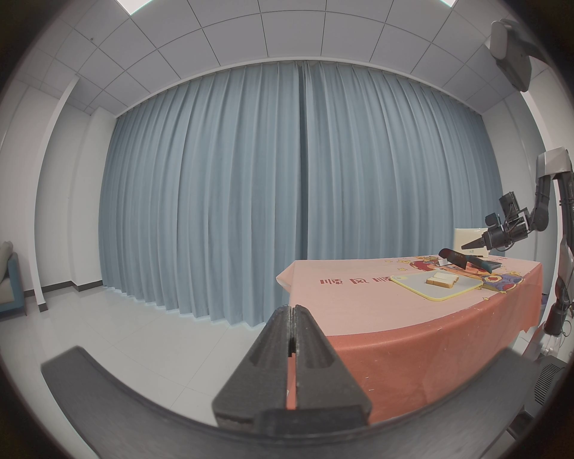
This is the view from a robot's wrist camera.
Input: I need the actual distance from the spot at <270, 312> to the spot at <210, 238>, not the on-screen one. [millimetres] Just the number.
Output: 840
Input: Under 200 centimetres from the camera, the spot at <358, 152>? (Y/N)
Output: Y
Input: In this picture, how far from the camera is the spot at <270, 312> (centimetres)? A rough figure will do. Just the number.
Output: 124
